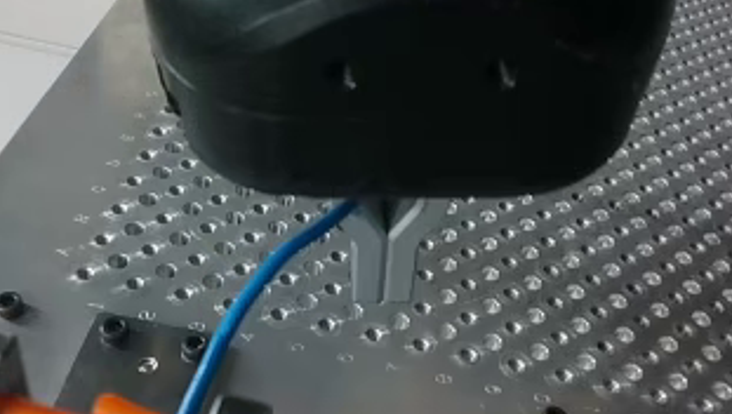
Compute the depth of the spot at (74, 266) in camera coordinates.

0.289 meters.

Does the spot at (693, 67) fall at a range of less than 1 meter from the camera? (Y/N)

Y.

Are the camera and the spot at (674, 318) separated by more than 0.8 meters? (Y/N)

N.

